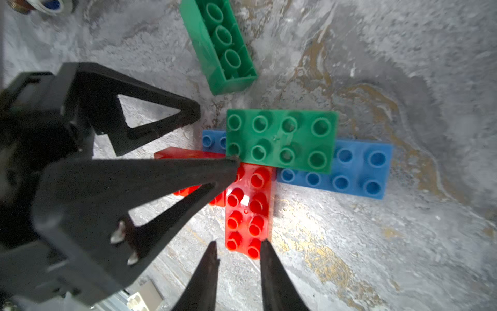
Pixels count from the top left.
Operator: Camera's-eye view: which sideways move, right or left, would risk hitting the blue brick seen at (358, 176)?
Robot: right
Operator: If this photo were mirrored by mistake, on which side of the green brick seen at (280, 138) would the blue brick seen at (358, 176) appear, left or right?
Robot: left
